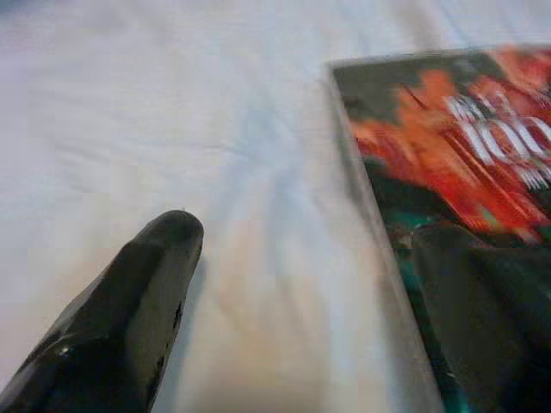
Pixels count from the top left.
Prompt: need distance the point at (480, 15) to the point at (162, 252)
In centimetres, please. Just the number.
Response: 30

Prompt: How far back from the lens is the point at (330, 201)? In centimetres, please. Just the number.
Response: 14

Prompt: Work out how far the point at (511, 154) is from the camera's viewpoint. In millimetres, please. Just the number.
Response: 149

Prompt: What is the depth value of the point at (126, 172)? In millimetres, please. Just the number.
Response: 142

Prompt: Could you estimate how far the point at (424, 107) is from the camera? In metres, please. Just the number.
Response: 0.17

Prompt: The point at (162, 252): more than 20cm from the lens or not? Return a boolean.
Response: false

